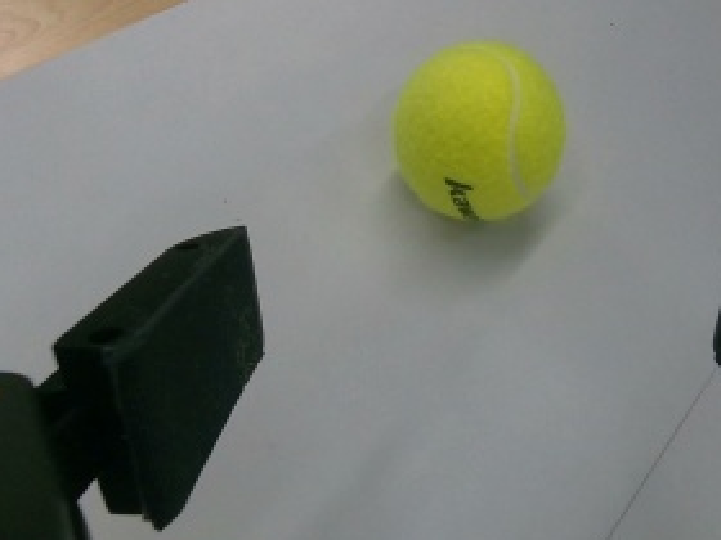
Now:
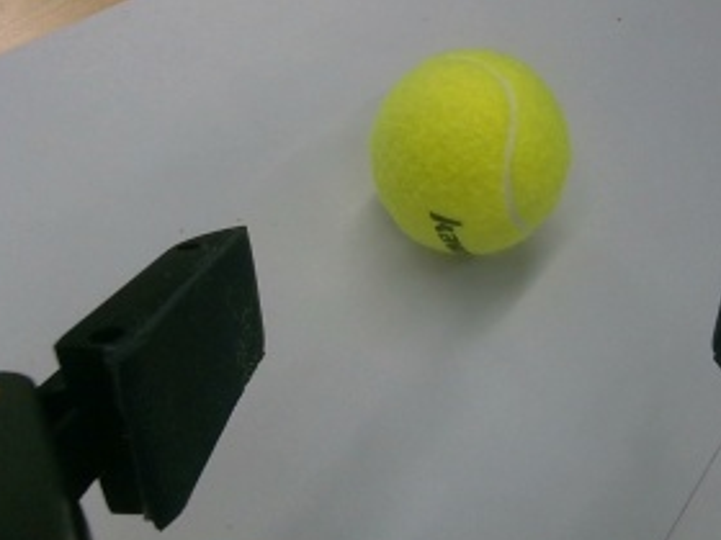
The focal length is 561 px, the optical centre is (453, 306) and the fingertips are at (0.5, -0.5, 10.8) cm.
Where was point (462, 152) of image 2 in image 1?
[473, 124]
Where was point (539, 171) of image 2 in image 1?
[539, 141]
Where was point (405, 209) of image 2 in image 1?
[423, 177]
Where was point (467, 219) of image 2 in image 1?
[477, 184]
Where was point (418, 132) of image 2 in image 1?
[435, 108]
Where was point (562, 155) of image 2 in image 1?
[559, 130]
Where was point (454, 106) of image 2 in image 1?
[466, 86]
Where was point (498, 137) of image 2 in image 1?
[503, 111]
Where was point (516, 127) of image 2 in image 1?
[519, 103]
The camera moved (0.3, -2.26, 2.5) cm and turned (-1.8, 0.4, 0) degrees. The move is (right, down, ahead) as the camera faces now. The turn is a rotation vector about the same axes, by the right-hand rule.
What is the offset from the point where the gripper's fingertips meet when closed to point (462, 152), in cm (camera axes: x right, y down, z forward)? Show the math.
Same point in image 1: (473, 124)
Lens distortion: small
Without the rotation = (473, 124) rotated by (1.8, -0.4, 0) degrees = (469, 104)
Shift in y = 104 - 152 = -48 px
Pixels from centre = 104 - 306 = -202 px
Depth = (focal length * move down - pixels from centre * move ahead) / shift = (561 * (-2.26) - (-202) * 2.5) / (-48) = (-1267.86 - (-505)) / (-48) = -762.86 / (-48) = 15.9 cm
Right of the camera = (x - centre x) * depth / focal length = (462 - 453) * 15.9 / 561 = 0.3 cm
Down from the camera = (y - centre y) * depth / focal length = (152 - 306) * 15.9 / 561 = -4.4 cm
Offset = (right, down, depth) - fingertips = (0.3, -4.4, 15.9) - (0.5, -0.5, 10.8) = (-0.2, -3.9, 5.1) cm
Between the fingers? no
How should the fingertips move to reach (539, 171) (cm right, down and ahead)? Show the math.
Same point in image 1: (539, 141)
Lens distortion: small
Without the rotation = (539, 141) rotated by (1.8, -0.4, 0) degrees = (536, 122)
Shift in y = 122 - 171 = -49 px
Pixels from centre = 122 - 306 = -184 px
Depth = (focal length * move down - pixels from centre * move ahead) / shift = (561 * (-2.26) - (-184) * 2.5) / (-49) = (-1267.86 - (-460)) / (-49) = -807.86 / (-49) = 16.5 cm
Right of the camera = (x - centre x) * depth / focal length = (539 - 453) * 16.5 / 561 = 2.5 cm
Down from the camera = (y - centre y) * depth / focal length = (171 - 306) * 16.5 / 561 = -4.0 cm
Offset = (right, down, depth) - fingertips = (2.5, -4.0, 16.5) - (0.5, -0.5, 10.8) = (2.0, -3.5, 5.7) cm
Between the fingers? no
